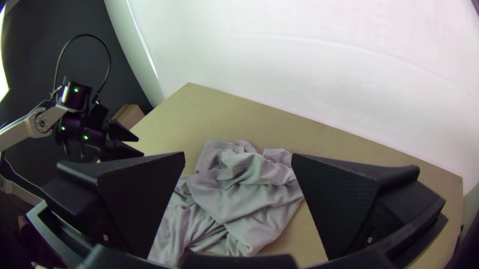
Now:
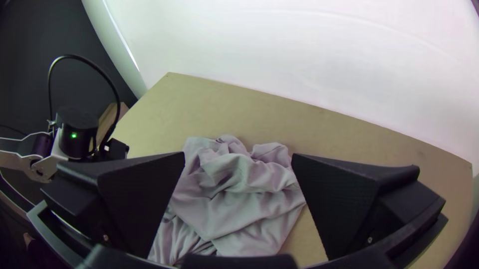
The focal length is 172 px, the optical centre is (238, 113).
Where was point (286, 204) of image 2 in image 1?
[287, 196]
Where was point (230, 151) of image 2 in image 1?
[245, 151]
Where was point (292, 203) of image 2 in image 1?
[292, 196]
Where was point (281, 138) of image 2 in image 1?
[286, 146]
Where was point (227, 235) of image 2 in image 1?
[238, 218]
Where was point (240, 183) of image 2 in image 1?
[253, 176]
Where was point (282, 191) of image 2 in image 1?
[285, 185]
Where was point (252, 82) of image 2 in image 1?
[264, 98]
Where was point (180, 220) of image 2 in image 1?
[198, 207]
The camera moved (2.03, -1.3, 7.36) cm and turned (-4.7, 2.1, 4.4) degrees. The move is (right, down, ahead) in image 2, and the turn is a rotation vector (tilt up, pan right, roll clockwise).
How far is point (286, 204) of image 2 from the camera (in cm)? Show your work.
Same point in image 1: (287, 196)
Lens distortion: too large to triangulate
Depth ≈ 22.7 cm
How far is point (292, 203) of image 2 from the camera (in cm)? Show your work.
Same point in image 1: (292, 196)
Lens distortion: too large to triangulate
Depth ≈ 23.0 cm
